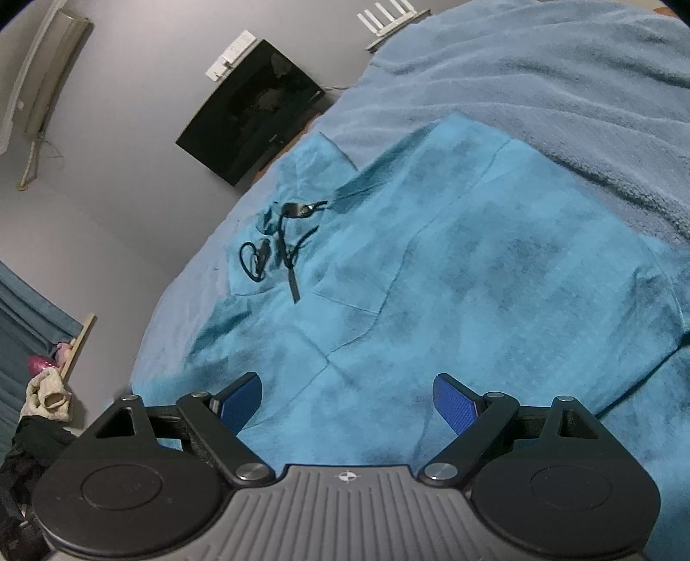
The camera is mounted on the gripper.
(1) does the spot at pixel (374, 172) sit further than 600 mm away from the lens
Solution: No
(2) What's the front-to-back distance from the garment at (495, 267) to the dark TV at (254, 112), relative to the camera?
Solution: 1285 mm
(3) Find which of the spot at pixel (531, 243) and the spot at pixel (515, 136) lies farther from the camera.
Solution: The spot at pixel (515, 136)
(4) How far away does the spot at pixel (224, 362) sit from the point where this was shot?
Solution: 454 mm
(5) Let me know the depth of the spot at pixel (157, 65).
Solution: 1274 mm
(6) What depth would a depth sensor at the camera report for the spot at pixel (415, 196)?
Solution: 319 mm
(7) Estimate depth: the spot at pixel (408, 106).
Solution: 460 mm
